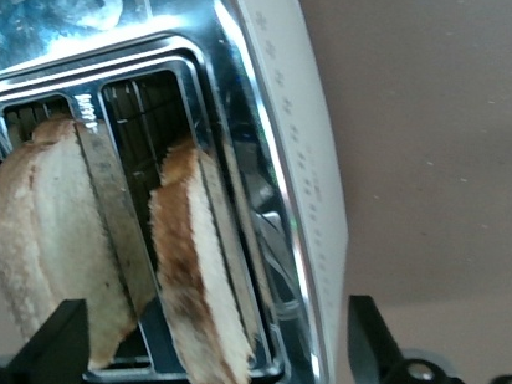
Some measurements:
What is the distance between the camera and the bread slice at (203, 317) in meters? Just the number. 0.178
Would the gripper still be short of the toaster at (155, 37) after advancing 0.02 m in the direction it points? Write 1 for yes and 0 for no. 1
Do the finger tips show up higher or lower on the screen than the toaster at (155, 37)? lower
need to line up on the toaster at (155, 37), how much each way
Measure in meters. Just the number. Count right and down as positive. (-0.026, -0.095)
